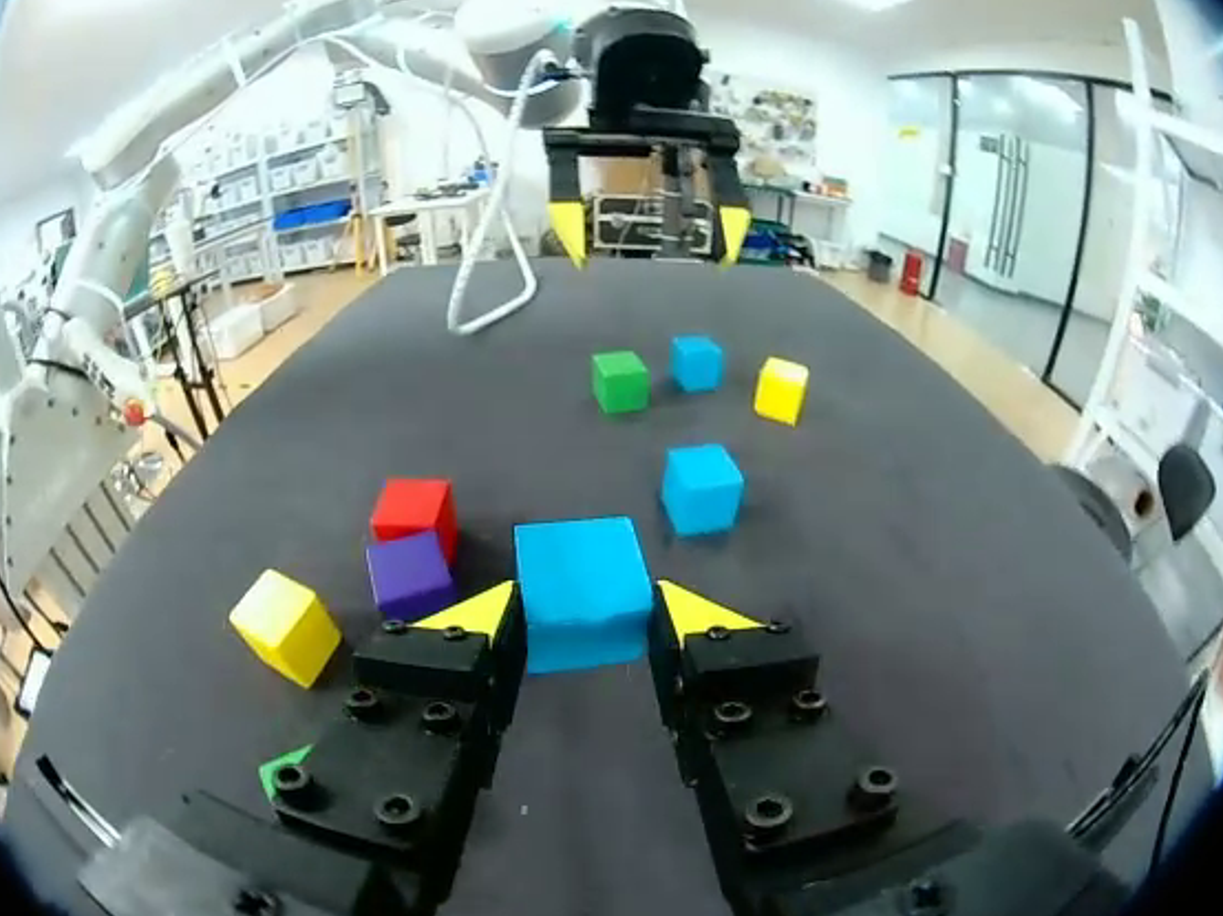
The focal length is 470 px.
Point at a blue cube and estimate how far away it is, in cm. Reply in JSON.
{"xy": [705, 484], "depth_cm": 20.6}
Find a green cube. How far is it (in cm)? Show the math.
Position in the image: (621, 374)
Edges: (621, 352), (621, 411)
Span in the image = 411 − 352 = 59 px
Actual span ≈ 4.1 cm
Depth = focal length × actual span ÷ span in the image = 470 × 4.1 ÷ 59 = 32.7 cm
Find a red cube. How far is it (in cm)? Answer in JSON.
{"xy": [416, 506], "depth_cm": 18.7}
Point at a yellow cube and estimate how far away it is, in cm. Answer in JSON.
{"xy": [283, 621], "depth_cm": 12.7}
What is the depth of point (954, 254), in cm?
346.0
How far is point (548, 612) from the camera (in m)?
0.10
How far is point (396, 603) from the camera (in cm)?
14.6
